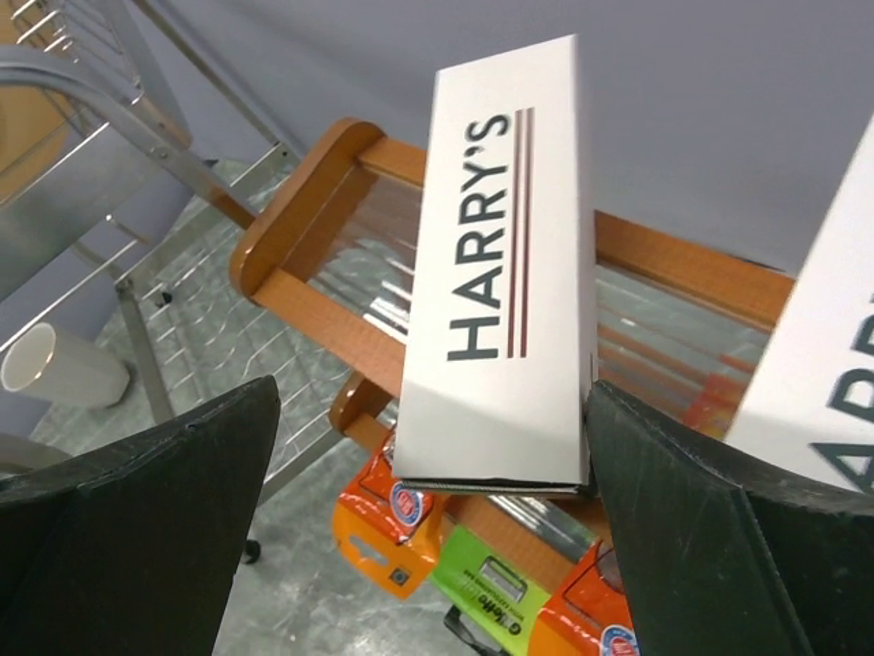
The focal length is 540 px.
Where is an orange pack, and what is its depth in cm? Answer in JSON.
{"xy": [387, 522], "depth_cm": 30.9}
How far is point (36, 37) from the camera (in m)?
0.278
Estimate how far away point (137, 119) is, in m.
0.220
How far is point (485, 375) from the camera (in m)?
0.160
